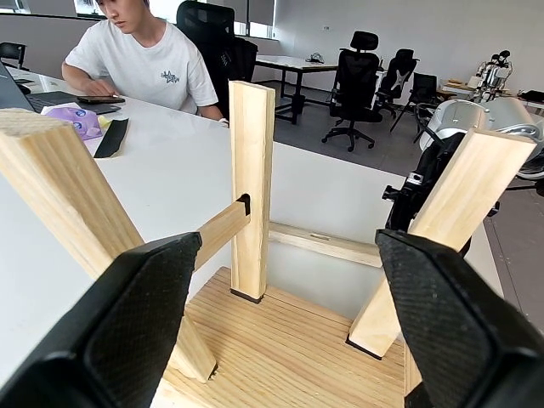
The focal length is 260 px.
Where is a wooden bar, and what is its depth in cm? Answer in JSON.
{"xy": [252, 101], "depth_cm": 18.8}
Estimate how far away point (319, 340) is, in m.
0.25
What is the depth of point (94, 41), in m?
0.95
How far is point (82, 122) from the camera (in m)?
0.61
